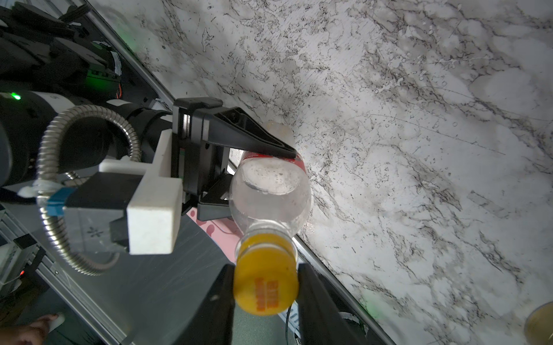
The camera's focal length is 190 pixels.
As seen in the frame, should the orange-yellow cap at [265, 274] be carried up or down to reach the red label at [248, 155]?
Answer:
up
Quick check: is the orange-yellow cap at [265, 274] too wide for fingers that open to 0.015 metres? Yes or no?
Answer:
yes
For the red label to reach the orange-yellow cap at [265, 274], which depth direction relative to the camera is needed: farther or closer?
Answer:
closer
